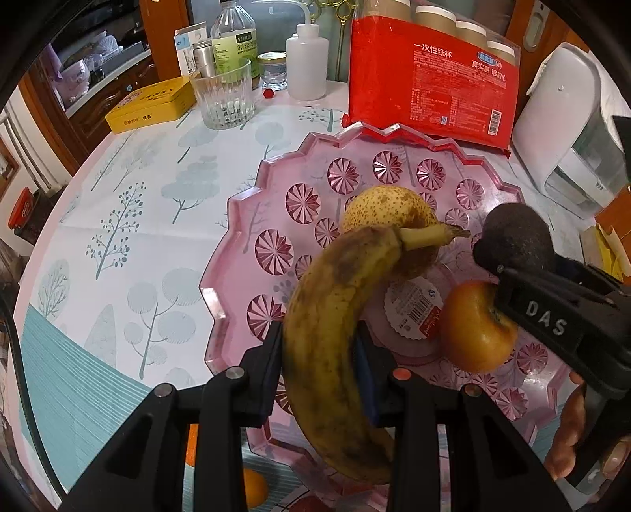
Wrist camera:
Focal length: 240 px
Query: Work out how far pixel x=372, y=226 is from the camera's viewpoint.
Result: Around 4.9 in
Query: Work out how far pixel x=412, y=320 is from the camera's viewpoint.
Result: Around 6.9 in
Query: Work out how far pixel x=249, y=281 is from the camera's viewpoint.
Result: Around 5.1 in
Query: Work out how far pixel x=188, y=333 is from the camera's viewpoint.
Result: Around 6.6 in
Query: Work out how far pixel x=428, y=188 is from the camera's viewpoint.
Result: Around 7.6 in
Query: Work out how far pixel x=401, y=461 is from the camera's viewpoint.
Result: Around 1.7 in
